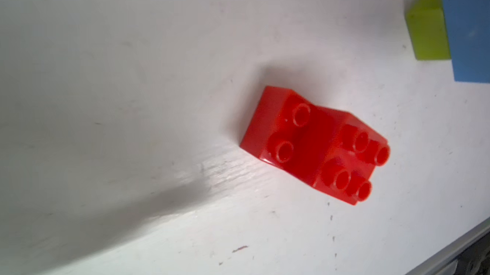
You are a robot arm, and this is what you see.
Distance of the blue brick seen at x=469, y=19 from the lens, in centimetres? 12.0 centimetres from the camera.
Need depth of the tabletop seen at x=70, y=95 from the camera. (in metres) It's roughly 0.088 metres from the lens.
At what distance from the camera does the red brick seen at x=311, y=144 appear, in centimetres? Maybe 10.7 centimetres.
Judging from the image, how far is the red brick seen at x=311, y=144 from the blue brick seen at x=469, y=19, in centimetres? It comes to 10.1 centimetres.
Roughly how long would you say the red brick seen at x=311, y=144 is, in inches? My estimate is 2.4 inches.
